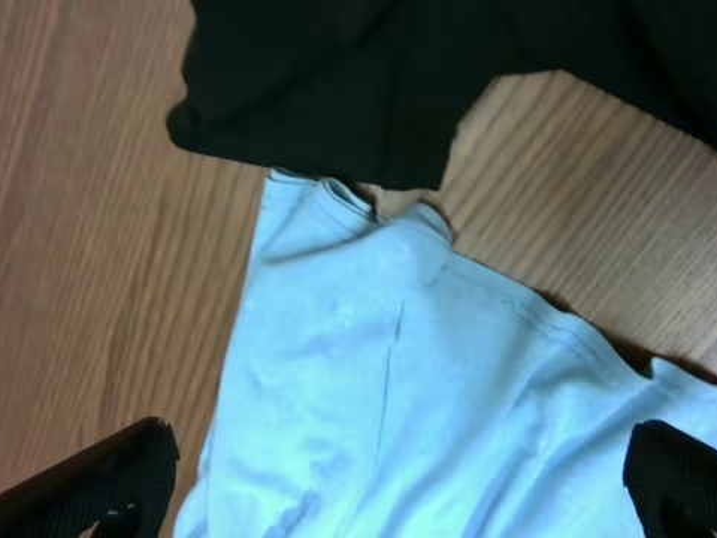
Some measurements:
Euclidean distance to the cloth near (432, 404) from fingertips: 19 cm
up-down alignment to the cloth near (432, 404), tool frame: down by 12 cm
